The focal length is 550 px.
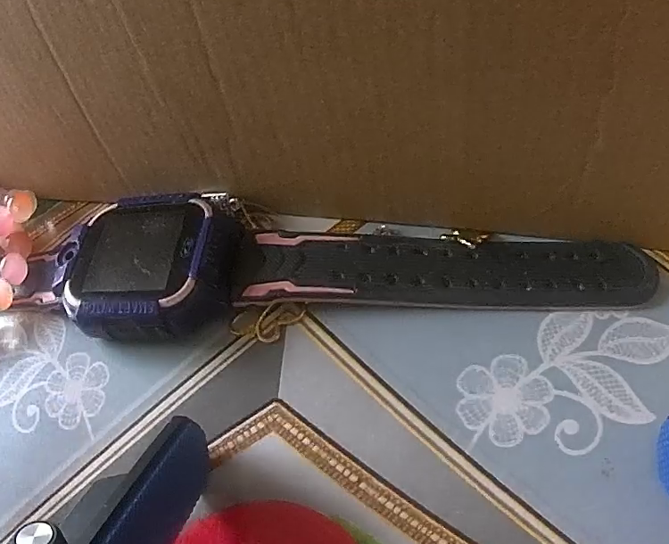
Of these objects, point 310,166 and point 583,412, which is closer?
point 583,412

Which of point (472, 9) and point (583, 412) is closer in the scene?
point (472, 9)

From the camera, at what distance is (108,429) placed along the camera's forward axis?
143mm

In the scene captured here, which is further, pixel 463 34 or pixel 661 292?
pixel 661 292

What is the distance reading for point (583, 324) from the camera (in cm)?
13.7

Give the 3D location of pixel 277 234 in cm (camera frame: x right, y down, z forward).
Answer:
(-1.6, -1.1, 15.9)

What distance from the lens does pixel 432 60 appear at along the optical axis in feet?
0.36

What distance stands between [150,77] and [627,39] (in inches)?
4.56

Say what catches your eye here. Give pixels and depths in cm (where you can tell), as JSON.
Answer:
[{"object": "thin gold chain", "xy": [267, 319]}, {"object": "purple smartwatch", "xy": [151, 261], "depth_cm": 15.1}, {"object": "brown cardboard box", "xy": [347, 12], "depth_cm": 10.6}, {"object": "grey-blue cloth", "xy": [525, 386], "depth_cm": 13.0}]

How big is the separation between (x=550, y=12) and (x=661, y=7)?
2.2 cm

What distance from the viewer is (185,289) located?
5.67 inches

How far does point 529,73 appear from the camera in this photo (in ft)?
0.35

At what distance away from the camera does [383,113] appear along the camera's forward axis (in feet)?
0.42

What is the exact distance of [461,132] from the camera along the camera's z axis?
4.98 inches

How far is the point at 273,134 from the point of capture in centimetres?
14.4

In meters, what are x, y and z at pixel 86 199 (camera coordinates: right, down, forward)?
(-0.096, -0.027, 0.196)

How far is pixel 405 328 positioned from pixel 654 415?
7.0 cm

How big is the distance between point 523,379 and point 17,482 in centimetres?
14.9
